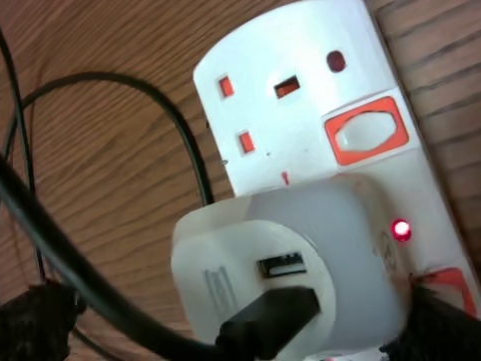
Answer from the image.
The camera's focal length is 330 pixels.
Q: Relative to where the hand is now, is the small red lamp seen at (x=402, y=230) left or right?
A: Right.
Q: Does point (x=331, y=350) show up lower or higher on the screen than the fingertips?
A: Lower.
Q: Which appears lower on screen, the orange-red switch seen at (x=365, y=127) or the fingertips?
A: The fingertips.
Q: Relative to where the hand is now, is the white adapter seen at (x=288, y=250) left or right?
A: Right.
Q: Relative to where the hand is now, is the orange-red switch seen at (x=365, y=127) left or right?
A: Right.
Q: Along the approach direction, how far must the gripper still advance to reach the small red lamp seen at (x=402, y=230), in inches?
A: 0.4 in.
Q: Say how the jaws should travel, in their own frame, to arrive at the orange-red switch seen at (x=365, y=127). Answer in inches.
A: 1.6 in to the right / 1.7 in up / 1.0 in forward.
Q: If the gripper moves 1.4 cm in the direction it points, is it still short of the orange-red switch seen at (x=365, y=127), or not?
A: Yep.
